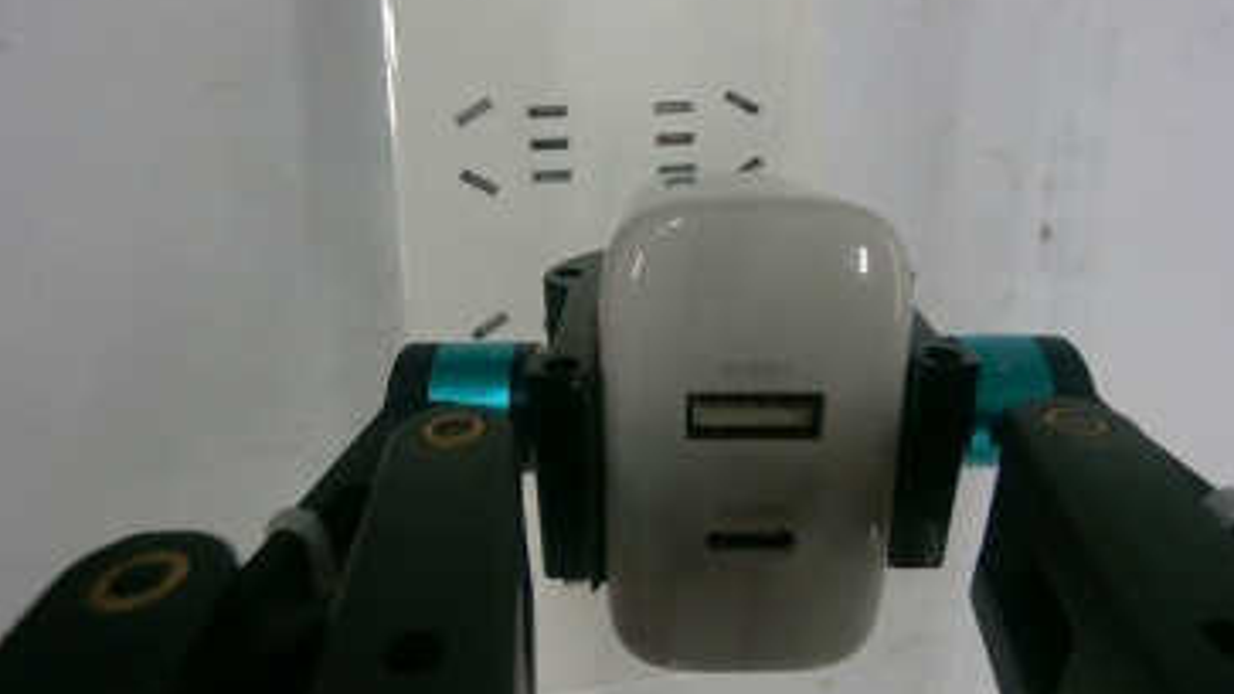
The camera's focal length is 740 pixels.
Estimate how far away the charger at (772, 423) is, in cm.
7.8
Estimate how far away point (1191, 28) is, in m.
0.20
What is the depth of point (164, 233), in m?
0.17
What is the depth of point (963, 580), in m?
0.20
